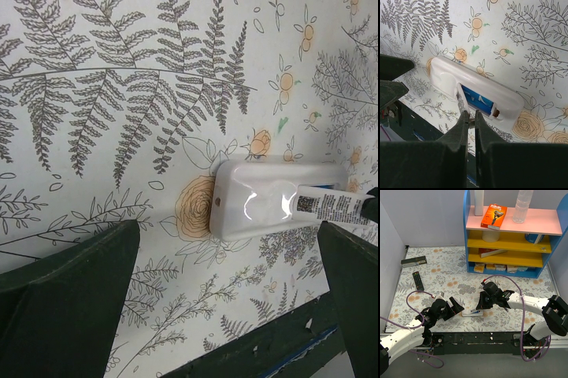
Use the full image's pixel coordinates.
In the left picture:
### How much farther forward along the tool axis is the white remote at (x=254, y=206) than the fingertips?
approx. 26 millimetres

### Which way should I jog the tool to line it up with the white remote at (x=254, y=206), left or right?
right

